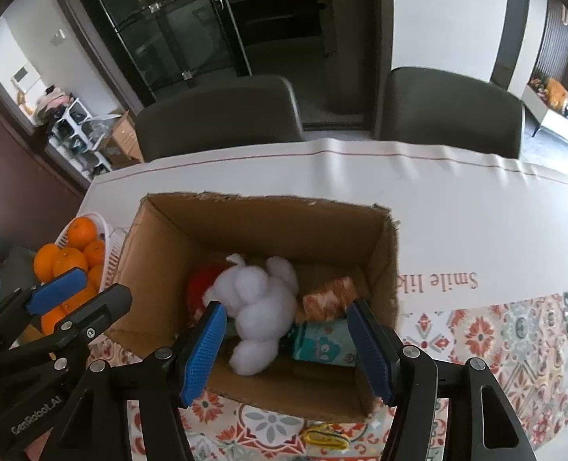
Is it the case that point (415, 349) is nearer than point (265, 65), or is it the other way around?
point (415, 349)

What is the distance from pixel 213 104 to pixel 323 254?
348 millimetres

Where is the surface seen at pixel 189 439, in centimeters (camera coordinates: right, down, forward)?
(-13.4, 29.1, 22.5)

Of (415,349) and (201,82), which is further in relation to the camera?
(201,82)

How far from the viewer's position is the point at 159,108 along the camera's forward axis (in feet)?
1.361

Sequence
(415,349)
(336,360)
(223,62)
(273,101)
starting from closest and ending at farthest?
(415,349) < (336,360) < (273,101) < (223,62)

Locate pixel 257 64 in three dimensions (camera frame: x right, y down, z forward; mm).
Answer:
(-273, -1745, 2103)

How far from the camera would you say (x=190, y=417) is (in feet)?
0.798

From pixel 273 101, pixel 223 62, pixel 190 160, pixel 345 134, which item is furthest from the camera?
pixel 345 134

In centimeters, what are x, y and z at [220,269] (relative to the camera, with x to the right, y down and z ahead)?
(-7.2, 4.4, 26.9)

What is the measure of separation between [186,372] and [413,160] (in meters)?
0.433

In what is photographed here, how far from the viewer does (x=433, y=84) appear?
338 millimetres

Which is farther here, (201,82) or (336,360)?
(201,82)

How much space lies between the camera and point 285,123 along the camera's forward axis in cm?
41.0

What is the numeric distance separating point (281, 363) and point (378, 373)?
207mm

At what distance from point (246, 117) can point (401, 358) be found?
1.451 ft

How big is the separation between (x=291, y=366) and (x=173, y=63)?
1528mm

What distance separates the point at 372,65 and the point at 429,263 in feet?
4.364

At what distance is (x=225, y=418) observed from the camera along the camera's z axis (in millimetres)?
238

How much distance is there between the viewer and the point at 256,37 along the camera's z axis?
7.390 feet

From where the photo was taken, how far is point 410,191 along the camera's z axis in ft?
1.121

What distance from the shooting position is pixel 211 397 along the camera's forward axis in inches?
10.06

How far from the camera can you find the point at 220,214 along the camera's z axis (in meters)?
0.223
